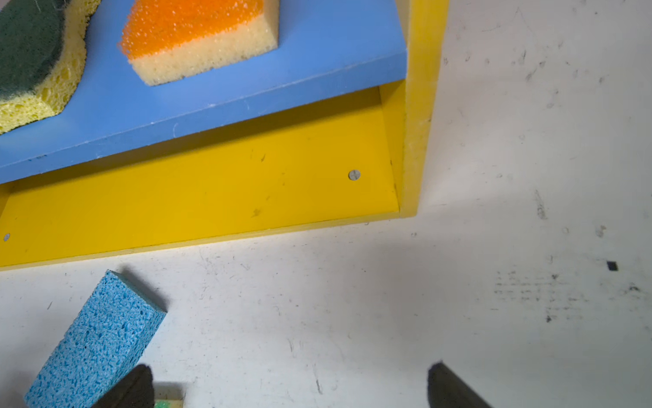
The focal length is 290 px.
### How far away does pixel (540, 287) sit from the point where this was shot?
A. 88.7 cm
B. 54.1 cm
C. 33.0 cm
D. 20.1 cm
D.

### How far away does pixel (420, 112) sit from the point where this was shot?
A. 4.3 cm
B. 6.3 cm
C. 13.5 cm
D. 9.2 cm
C.

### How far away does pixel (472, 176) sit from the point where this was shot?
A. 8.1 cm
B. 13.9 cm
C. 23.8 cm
C.

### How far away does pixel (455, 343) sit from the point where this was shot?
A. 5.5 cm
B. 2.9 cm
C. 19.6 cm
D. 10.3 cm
C.

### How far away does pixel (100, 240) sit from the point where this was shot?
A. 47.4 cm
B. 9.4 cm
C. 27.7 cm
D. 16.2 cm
C.

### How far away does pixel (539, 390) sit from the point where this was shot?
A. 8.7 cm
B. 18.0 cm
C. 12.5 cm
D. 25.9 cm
B.

